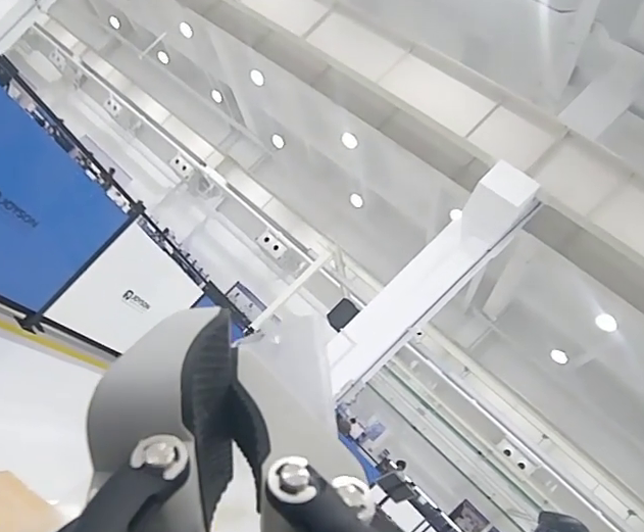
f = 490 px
Q1. Depth estimate for the surface at [60, 242], please. I need it in feet.
A1. The surface at [60, 242] appears at a camera distance of 9 feet.

Q2. Which is further off, the surface at [479, 338] or the surface at [40, 176]?
A2. Out of the surface at [479, 338] and the surface at [40, 176], the one further from the camera is the surface at [479, 338].

Q3. Need depth of the surface at [637, 531] from the camera. I need it in feet.
A3. The depth of the surface at [637, 531] is 28 feet.

Q4. Estimate the distance between the camera and the surface at [183, 166]. I need it in feet.
A4. The range from the camera to the surface at [183, 166] is 28 feet.

Q5. Are the camera and the surface at [369, 211] less than 20 feet apart?
A5. no

Q6. Compute the depth of the surface at [423, 82] in camera coordinates. I need it in feet.
A6. The z-distance from the camera to the surface at [423, 82] is 29 feet.

Q7. how far apart the surface at [369, 211] and the surface at [423, 82]
I need it in feet.
A7. The segment joining the surface at [369, 211] and the surface at [423, 82] has a length of 7 feet.

